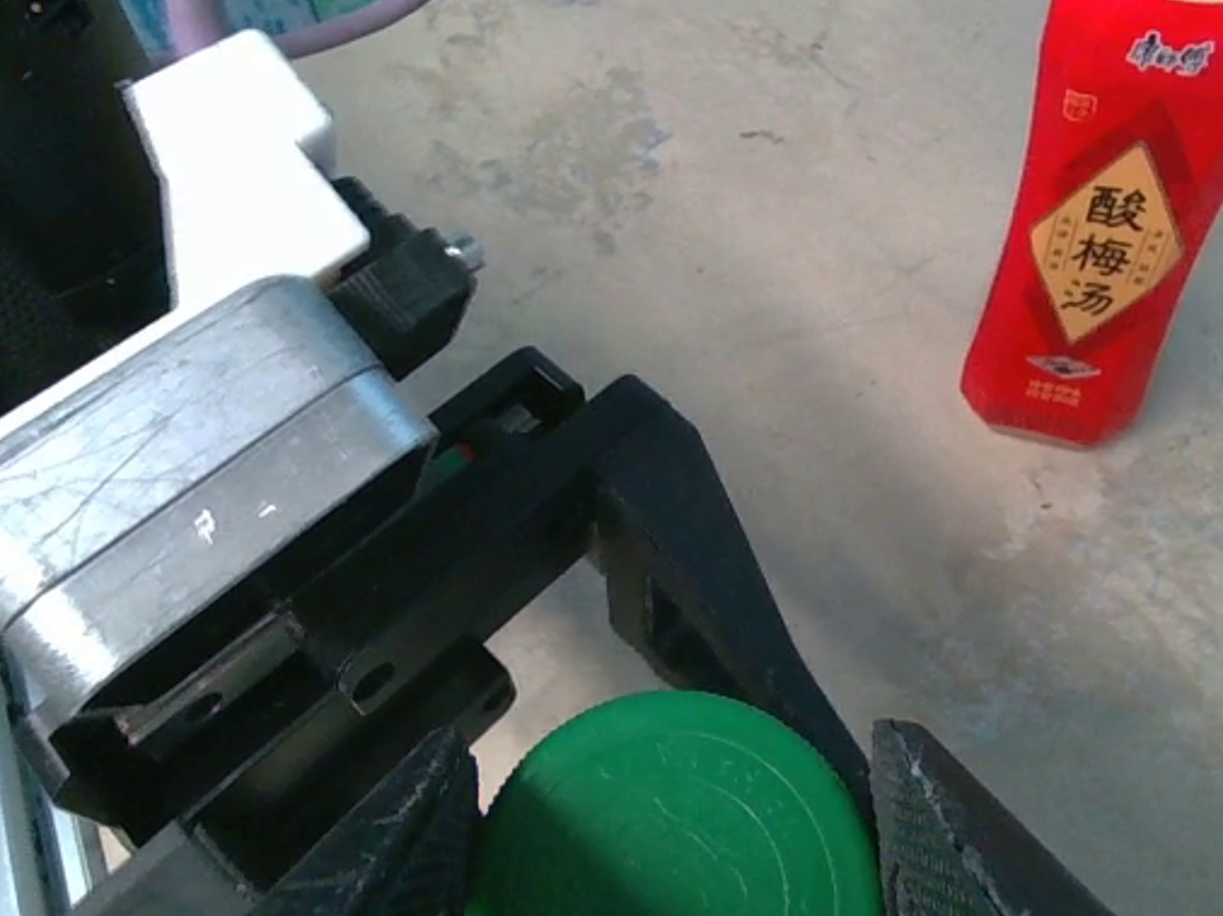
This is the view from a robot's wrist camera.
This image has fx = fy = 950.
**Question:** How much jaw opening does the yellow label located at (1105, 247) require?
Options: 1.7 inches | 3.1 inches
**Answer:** 1.7 inches

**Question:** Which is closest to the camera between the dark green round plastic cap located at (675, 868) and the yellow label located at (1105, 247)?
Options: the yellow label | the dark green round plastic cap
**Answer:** the dark green round plastic cap

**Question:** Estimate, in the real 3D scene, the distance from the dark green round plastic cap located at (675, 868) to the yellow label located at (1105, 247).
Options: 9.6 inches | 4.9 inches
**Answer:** 9.6 inches

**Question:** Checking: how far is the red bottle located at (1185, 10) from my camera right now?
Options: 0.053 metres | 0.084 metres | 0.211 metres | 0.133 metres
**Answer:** 0.211 metres

